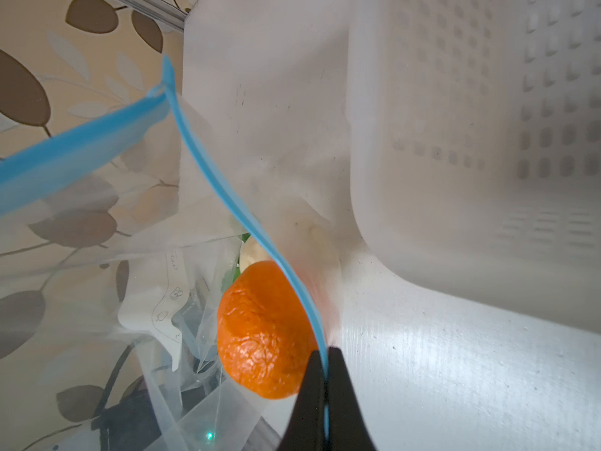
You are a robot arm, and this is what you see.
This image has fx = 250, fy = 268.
The camera is separated from the spot at pixel (390, 143) by 10.6 centimetres.
The distance from the camera to the spot at pixel (198, 57) is 57.3 centimetres.
The spot at pixel (585, 191) appears at a camera distance of 11.8 centimetres.
Between the spot at pixel (406, 217) and the spot at pixel (337, 33), the object deeper in the scene is the spot at pixel (337, 33).
The nearer to the camera, of the spot at pixel (141, 70) and the spot at pixel (295, 164), is the spot at pixel (295, 164).
The segment joining the spot at pixel (585, 191) and the spot at pixel (198, 57) has a length of 67.4 centimetres.
The estimated distance from the spot at pixel (390, 143) to the spot at pixel (141, 70) is 77.9 centimetres.
